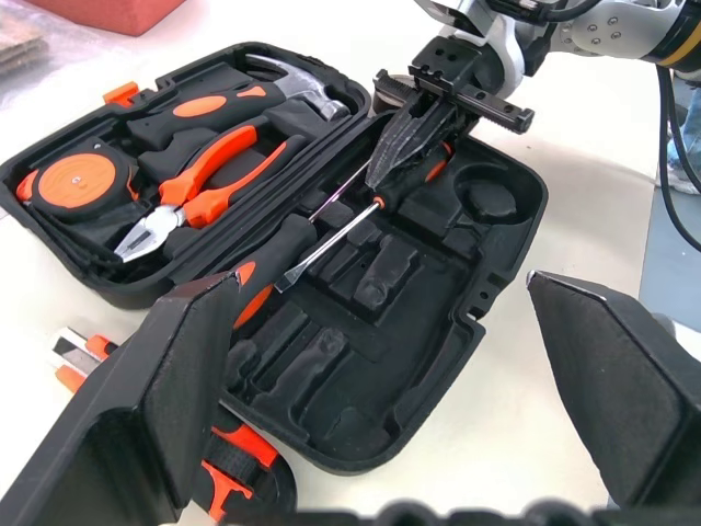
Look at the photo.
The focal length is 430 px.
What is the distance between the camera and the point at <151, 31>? around 42.9 cm
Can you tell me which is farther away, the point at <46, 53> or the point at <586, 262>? the point at <46, 53>
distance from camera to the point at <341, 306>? around 25.2 cm
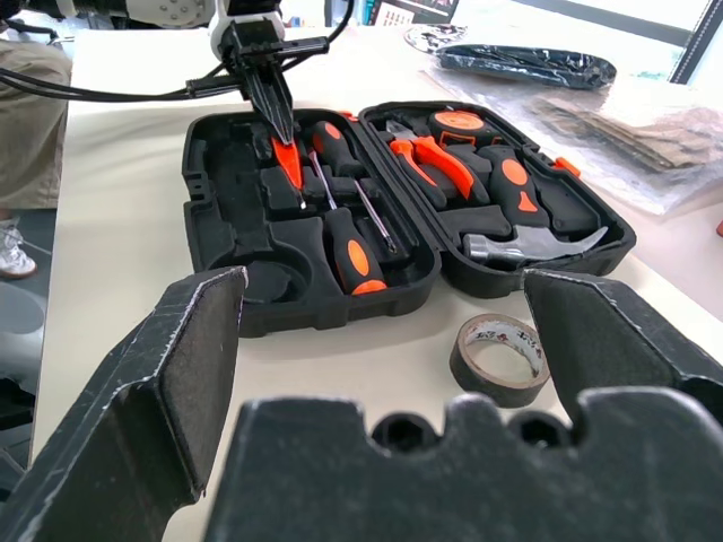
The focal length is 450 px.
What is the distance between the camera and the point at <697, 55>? around 81.9 cm
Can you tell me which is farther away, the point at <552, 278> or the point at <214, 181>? the point at <214, 181>
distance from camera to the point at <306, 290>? around 24.7 cm
